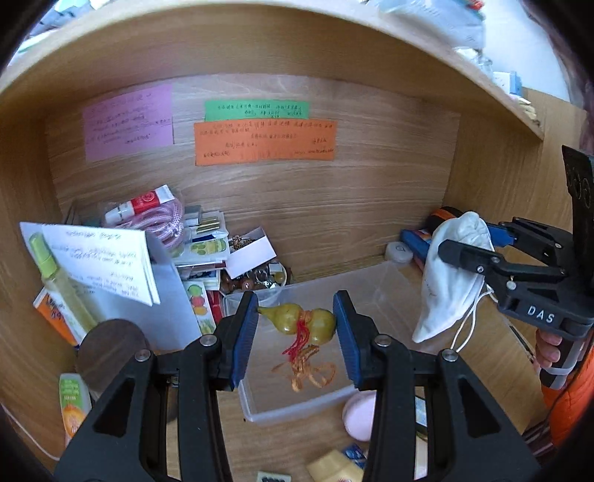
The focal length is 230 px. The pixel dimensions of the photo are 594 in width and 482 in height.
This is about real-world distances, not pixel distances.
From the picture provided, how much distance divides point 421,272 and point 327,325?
43.0 centimetres

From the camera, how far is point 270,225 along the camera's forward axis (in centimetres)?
37.3

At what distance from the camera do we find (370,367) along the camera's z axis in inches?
2.58

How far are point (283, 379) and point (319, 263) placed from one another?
24.5 centimetres

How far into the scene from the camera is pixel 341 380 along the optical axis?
0.820 feet

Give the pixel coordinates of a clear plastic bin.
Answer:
[390, 293]

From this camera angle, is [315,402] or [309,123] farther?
[309,123]

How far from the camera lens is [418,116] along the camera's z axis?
0.343 metres

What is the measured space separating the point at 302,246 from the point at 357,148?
0.653ft

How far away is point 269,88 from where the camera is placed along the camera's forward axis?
0.256 meters

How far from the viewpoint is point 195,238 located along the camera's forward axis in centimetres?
26.1

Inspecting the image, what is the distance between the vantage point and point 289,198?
35.9 centimetres

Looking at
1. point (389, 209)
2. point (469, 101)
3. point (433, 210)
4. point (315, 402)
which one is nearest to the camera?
point (315, 402)

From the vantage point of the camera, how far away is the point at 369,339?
0.077 m

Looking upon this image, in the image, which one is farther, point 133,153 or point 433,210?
point 433,210

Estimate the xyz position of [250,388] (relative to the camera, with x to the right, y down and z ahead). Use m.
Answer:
(-0.057, 0.183, 0.234)

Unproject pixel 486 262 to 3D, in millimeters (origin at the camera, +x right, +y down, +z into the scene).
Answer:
(128, 15, 114)

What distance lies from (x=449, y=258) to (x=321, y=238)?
285 millimetres

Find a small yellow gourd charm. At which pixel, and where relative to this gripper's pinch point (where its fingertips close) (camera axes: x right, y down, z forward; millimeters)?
[301, 321], offset (2, 5, -24)
